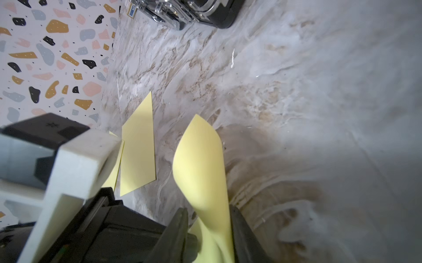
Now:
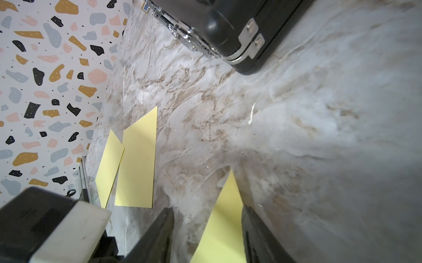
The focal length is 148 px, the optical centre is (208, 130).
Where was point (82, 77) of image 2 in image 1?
[77, 91]
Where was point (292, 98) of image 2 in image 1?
[263, 32]
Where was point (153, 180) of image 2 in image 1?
[154, 155]
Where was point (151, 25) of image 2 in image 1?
[138, 27]
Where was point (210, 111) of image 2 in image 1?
[198, 73]
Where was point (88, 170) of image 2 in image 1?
hidden
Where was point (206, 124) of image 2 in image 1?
[196, 84]
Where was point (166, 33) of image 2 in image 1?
[153, 27]
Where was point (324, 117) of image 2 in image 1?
[289, 34]
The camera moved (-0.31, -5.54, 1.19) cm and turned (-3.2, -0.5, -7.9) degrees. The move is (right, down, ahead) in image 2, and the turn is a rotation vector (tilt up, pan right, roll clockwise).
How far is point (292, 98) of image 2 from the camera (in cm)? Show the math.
Same point in image 1: (263, 32)
Lens distortion: small, but non-square pixels can throw off triangulation
Depth ~ 10.7 cm
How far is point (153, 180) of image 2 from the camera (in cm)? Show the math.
Same point in image 1: (154, 155)
Lens distortion: small
With the camera's turn undone = (154, 155) rotated by (3.2, 0.5, 7.9) degrees = (153, 139)
Parallax in y = 139 - 180 = -41 px
Pixels from centre = 139 - 130 = 9 px
Depth = (focal length * move down - pixels from centre * move ahead) / parallax = (148 * (-5.54) - 9 * 1.19) / (-41) = (-819.92 - 10.71) / (-41) = -830.63 / (-41) = 20.3 cm
